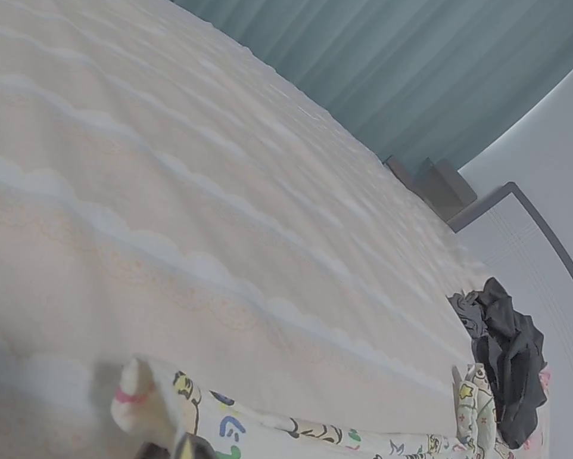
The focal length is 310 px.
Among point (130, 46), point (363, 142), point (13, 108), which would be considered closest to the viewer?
point (13, 108)

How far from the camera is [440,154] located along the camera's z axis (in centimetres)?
182.0

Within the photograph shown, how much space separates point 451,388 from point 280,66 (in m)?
1.24

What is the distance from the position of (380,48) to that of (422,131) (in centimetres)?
53.9

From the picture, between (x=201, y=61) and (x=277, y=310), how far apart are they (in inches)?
15.61

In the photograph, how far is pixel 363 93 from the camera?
1412 mm

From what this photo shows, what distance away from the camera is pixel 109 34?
0.911 ft

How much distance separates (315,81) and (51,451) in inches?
57.43

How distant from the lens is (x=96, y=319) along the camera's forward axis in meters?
0.09

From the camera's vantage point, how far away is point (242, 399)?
0.12 metres

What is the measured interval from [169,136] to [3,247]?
154 millimetres

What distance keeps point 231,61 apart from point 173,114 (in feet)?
1.33

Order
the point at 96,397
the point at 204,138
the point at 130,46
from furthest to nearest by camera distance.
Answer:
the point at 130,46 > the point at 204,138 > the point at 96,397

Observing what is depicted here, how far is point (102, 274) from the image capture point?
106 millimetres

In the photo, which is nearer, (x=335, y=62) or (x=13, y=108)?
(x=13, y=108)

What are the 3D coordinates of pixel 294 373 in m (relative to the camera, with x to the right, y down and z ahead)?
(0.007, 0.074, 0.155)

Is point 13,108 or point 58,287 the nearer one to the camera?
point 58,287

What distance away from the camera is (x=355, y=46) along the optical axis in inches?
49.14

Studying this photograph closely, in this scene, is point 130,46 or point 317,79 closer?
point 130,46

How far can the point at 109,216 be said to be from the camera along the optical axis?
4.98 inches

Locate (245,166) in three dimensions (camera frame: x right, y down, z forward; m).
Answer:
(-0.034, -0.056, 0.273)

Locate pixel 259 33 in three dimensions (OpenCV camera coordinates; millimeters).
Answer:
(-56, -757, 1123)

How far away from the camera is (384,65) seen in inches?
52.44
